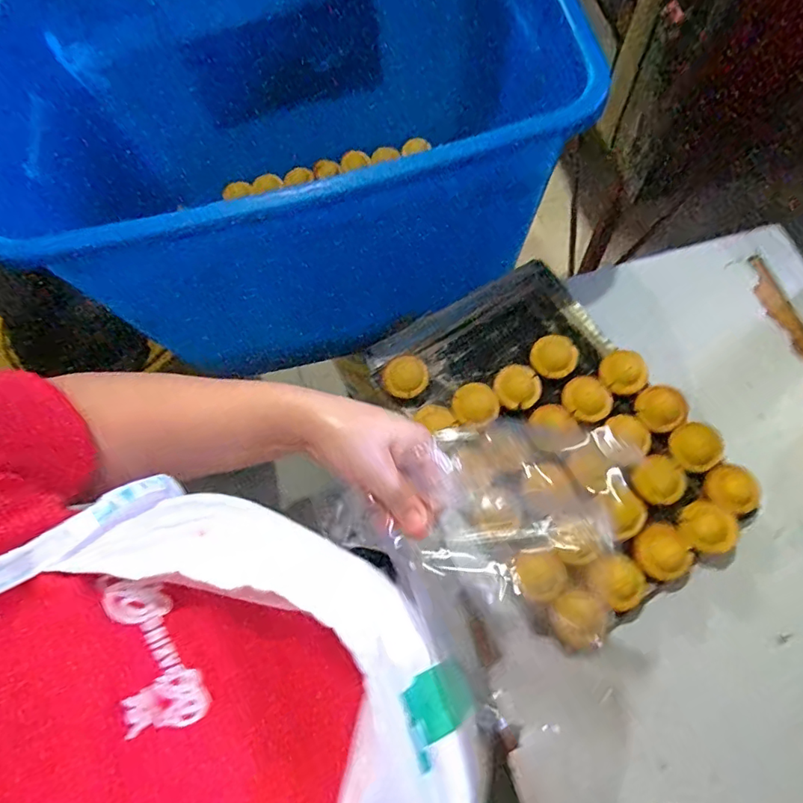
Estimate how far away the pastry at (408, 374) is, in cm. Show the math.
Edge pixels: (380, 377), (429, 377)
Physical size ≈ 6.9 cm
Size in the image = 429 - 380 = 49 px
Focal length ≈ 520 px
Distance from the camera = focal length · physical size / size in the image = 520 · 6.9 / 49 = 73.2 cm
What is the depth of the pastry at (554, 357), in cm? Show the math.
Edge pixels: (529, 356), (579, 356)
Physical size ≈ 7.4 cm
Size in the image = 579 - 529 = 50 px
Distance from the camera = focal length · physical size / size in the image = 520 · 7.4 / 50 = 77.0 cm
